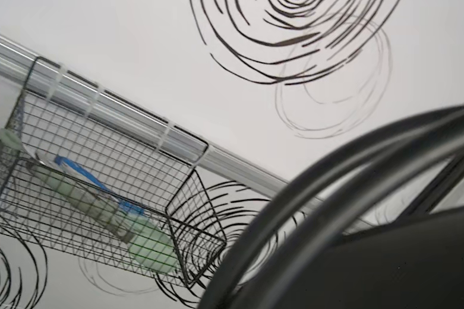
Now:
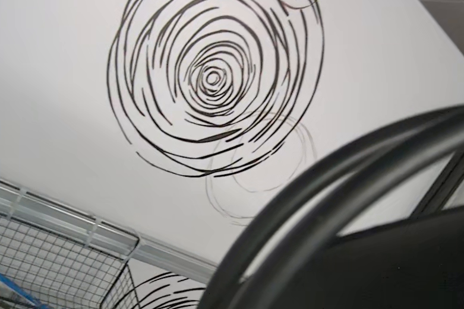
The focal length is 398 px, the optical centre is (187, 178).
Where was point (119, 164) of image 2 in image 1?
[193, 66]
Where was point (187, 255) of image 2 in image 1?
[250, 164]
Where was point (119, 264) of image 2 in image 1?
[186, 169]
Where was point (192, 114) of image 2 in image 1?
[272, 13]
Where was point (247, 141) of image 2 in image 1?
[324, 47]
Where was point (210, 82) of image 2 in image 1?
out of view
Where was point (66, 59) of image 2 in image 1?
out of view
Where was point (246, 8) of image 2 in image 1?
out of view
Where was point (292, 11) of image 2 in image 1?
out of view
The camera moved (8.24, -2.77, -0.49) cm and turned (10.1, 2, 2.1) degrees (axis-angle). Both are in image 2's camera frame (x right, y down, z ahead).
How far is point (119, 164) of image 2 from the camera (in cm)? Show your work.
Match in image 1: (193, 66)
Lens distortion: small, but non-square pixels can throw off triangulation
Depth ≈ 57.5 cm
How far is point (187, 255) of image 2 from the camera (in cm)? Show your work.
Match in image 1: (250, 164)
Lens distortion: small, but non-square pixels can throw off triangulation
Depth ≈ 66.0 cm
